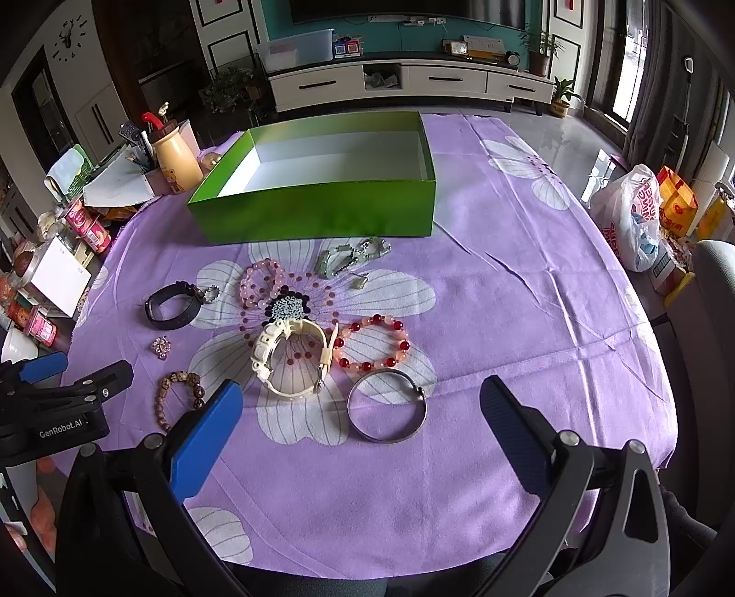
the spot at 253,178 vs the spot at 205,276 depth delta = 10.8 centimeters
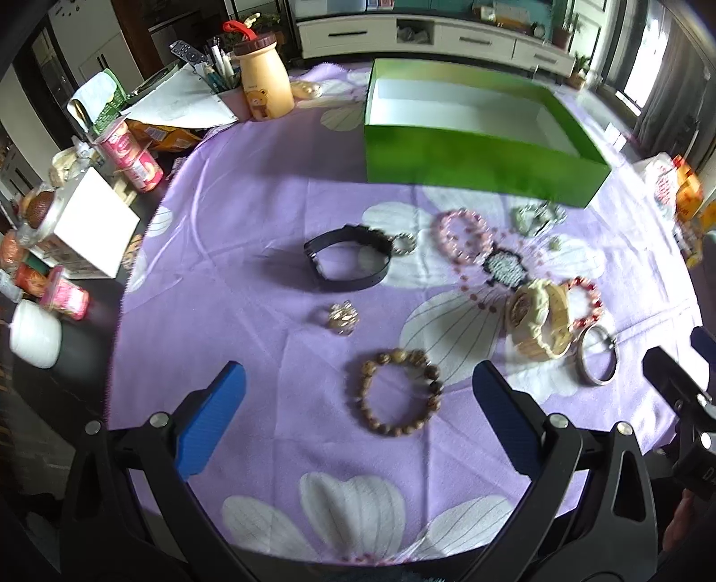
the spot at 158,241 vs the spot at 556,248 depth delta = 3.8 centimeters
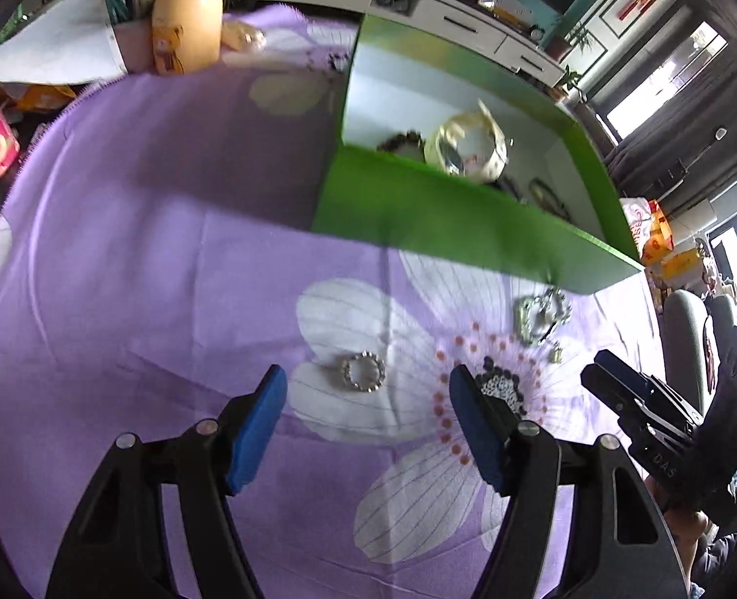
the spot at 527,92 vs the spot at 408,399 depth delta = 7.3 centimeters
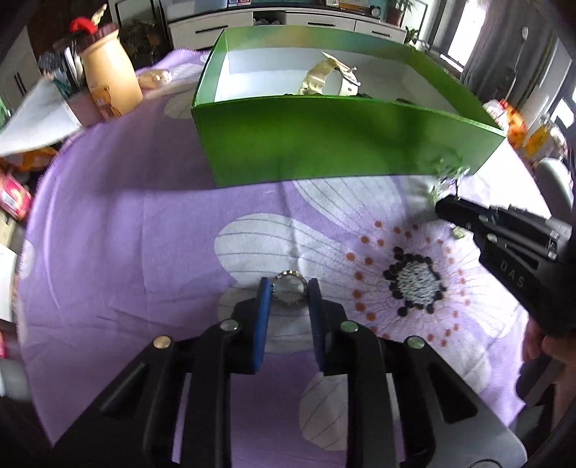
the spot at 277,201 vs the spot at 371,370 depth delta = 10.2 centimeters
